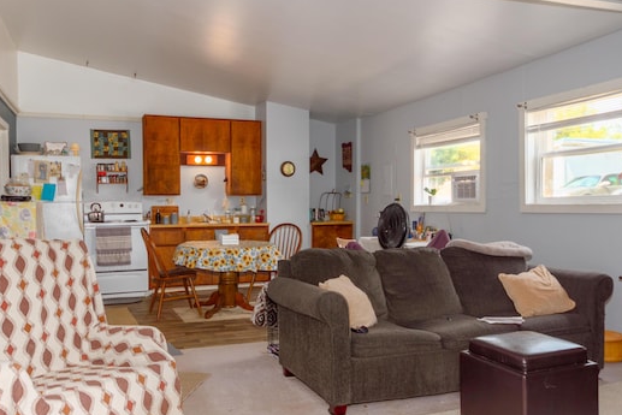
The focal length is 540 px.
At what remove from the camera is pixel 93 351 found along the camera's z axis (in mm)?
2674

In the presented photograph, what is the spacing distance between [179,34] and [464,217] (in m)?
3.61

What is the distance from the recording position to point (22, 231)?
4.79 metres

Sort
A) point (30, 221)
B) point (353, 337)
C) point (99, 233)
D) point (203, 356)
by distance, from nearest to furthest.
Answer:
1. point (353, 337)
2. point (203, 356)
3. point (30, 221)
4. point (99, 233)

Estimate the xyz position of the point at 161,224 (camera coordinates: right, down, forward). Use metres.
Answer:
(-2.03, 0.23, 7.27)

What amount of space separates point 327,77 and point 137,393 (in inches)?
186

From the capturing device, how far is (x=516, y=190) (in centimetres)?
529

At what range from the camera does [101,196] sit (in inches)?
296

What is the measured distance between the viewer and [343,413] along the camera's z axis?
9.78 ft

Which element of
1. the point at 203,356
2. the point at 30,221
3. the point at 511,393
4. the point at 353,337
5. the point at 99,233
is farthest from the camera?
the point at 99,233

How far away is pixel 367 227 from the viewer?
803 centimetres

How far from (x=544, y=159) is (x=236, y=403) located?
362 centimetres

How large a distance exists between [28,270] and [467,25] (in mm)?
3633

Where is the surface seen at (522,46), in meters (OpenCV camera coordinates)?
(1.83, -1.39, 4.75)

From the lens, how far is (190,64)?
6.53 metres

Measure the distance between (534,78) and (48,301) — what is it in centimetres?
450

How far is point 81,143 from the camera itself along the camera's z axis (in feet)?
24.4

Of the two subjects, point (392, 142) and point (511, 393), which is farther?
point (392, 142)

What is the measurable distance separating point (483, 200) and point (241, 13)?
3.07 metres

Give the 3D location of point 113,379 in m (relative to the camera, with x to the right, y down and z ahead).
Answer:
(-0.82, 0.71, 2.19)

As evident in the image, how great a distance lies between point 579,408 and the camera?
8.72ft

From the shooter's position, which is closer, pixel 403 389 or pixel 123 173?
pixel 403 389
